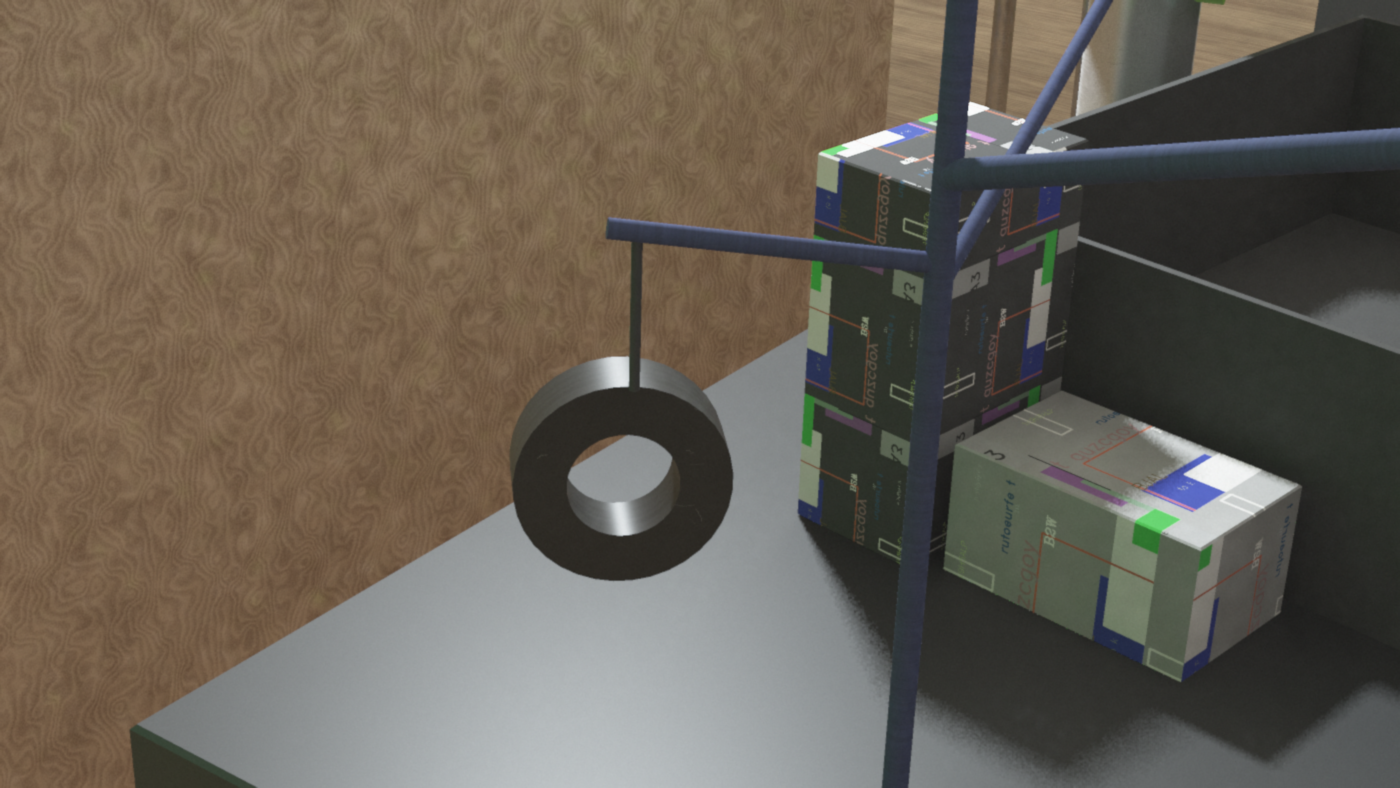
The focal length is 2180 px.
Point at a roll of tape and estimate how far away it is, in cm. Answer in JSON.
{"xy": [639, 523], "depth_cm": 62.3}
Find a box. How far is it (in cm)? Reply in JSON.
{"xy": [884, 314], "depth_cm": 86.3}
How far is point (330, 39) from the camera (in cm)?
111.2
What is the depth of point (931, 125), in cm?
89.6
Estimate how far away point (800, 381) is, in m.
1.054
